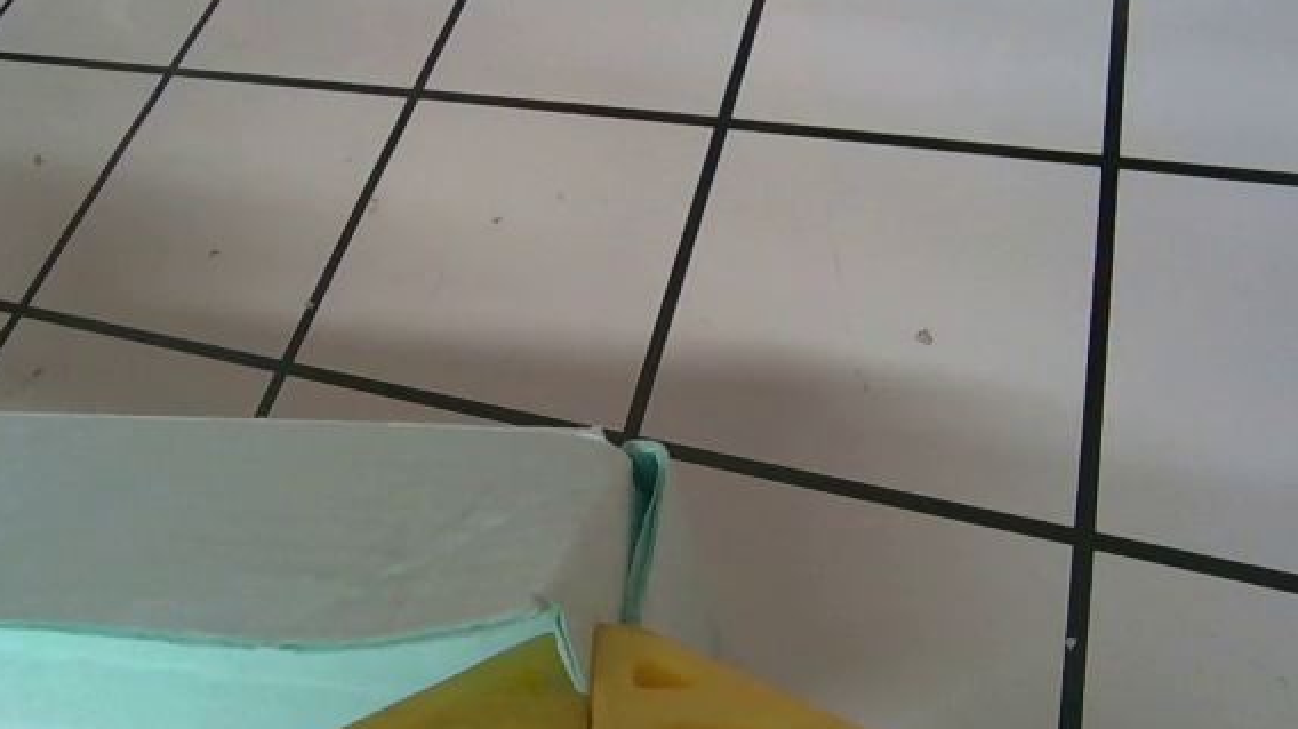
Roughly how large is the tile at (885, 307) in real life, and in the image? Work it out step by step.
Physical span ≈ 9.4 cm
Endpoints: (691, 269), (1086, 348)
Span in pixels = sqrt((1086 - 691)^2 + (348 - 269)^2) = 403 px
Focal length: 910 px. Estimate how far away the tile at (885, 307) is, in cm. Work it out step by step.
Depth = focal length * physical span / span in pixels = 910 * 9.4 / 403 = 21.2 cm
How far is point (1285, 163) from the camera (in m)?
0.217
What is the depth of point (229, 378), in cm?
25.1
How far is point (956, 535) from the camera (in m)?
0.192
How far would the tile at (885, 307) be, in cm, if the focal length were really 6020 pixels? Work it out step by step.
Depth = focal length * physical span / span in pixels = 6020 * 9.4 / 403 = 140.4 cm
